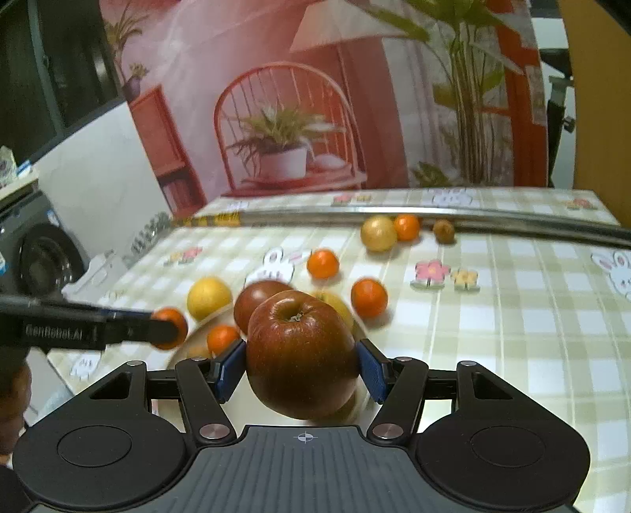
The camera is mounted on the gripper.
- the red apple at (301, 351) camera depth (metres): 0.11
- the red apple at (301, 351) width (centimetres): 5
